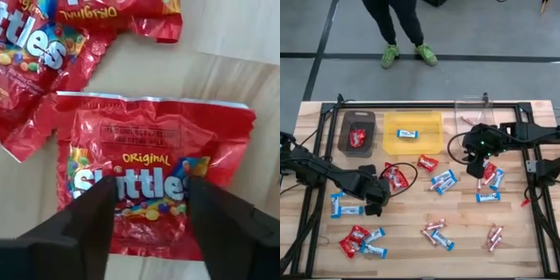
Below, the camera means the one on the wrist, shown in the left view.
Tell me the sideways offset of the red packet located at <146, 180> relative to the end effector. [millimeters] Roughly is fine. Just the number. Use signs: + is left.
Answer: 4
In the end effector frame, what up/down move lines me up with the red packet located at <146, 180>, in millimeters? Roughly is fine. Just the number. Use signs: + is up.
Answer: 10
